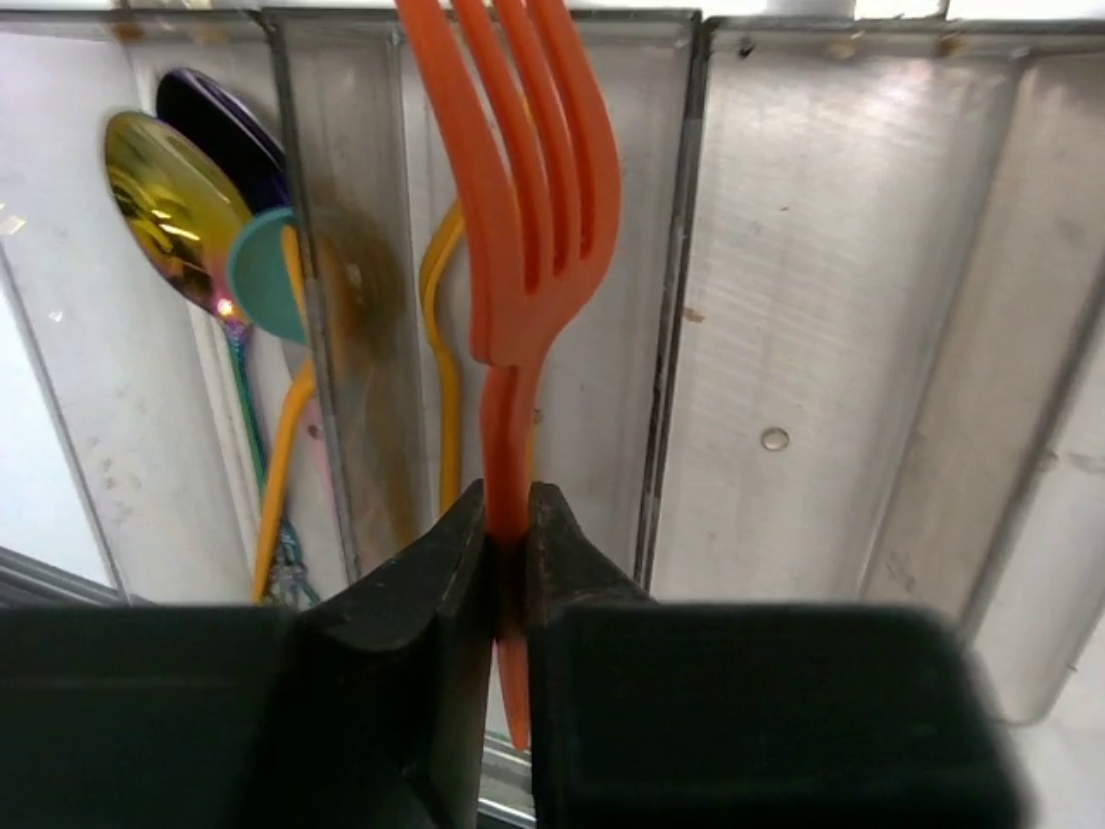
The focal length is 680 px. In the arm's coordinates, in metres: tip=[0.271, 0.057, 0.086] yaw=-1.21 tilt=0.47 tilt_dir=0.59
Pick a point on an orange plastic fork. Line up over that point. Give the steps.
Orange plastic fork: at (539, 216)
Spot straight below the gripper: (515, 497)
Error right in the image ≈ 0.007 m
Error up in the image ≈ 0.061 m
Image right, in the arm's axes = (cos(yaw), sin(yaw)) = (cos(-1.21), sin(-1.21)) = (0.353, -0.936)
Image up, in the arm's axes = (-sin(yaw), cos(yaw)) = (0.936, 0.353)
Move = error right · image right + error up · image up = 0.007 · (0.353, -0.936) + 0.061 · (0.936, 0.353) = (0.060, 0.015) m
Target = tip + move = (0.271, 0.057) + (0.060, 0.015) = (0.331, 0.072) m
Distance to move = √(0.060² + 0.015²) = 0.062 m
Lined up before moving (within 0.02 m)? 0.062 ≥ 0.02, so no
